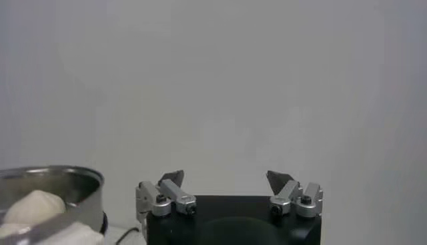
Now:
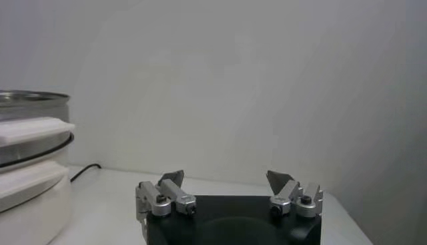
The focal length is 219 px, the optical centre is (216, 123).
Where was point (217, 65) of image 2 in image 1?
[265, 122]
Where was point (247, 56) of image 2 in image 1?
[301, 111]
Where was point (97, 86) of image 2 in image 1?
[137, 145]
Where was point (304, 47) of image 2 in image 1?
[376, 97]
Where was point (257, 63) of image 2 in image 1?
[315, 118]
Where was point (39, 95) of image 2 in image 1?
[78, 172]
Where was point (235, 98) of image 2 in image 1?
[289, 159]
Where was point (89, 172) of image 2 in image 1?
[129, 238]
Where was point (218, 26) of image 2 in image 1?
[265, 79]
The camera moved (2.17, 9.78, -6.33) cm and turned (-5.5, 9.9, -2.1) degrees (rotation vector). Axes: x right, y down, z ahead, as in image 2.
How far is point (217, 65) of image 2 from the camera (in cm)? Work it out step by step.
Match in image 1: (265, 122)
Lens distortion: small
Corrected for the turn = (265, 122) rotated by (5.5, -9.9, 2.1) degrees = (227, 102)
Disparity in y = 102 − 65 = 37 px
Pixels from centre = 102 − 123 = -21 px
Depth = (focal length × move down − pixels from centre × move ahead) / disparity = (219 × 9.78 − (-21) × (-6.33)) / 37 = (2141.82 − 132.93) / 37 = 2008.89 / 37 = 54.3 cm
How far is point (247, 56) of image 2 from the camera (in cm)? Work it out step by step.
Match in image 1: (301, 111)
Lens distortion: small
Corrected for the turn = (301, 111) rotated by (5.5, -9.9, 2.1) degrees = (261, 93)
Disparity in y = 93 − 56 = 37 px
Pixels from centre = 93 − 123 = -30 px
Depth = (focal length × move down − pixels from centre × move ahead) / disparity = (219 × 9.78 − (-30) × (-6.33)) / 37 = (2141.82 − 189.9) / 37 = 1951.92 / 37 = 52.8 cm
